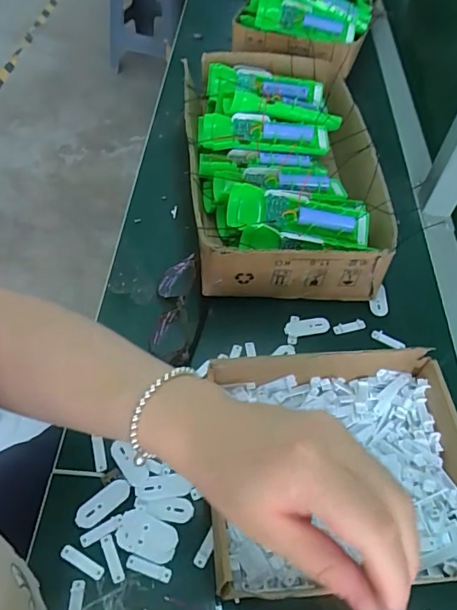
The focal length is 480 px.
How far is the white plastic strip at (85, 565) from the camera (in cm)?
38.7
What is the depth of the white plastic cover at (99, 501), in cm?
41.7
